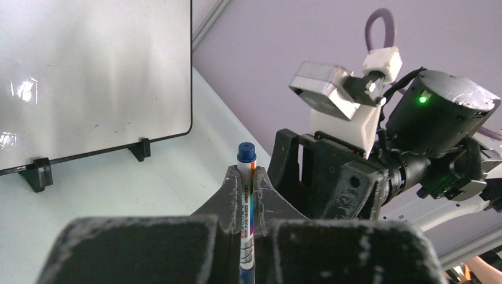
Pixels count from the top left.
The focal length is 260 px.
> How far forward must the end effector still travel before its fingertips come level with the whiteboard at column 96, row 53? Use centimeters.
It's 21.4 centimeters.
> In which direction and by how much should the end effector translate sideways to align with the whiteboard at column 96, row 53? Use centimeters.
That's 19.8 centimeters left.
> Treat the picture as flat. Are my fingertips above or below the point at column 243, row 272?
In the picture, the fingertips are above the point at column 243, row 272.
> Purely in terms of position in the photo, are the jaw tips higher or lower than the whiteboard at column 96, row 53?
In the photo, the jaw tips appear lower than the whiteboard at column 96, row 53.
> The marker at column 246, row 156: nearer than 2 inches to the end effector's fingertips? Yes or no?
Yes.
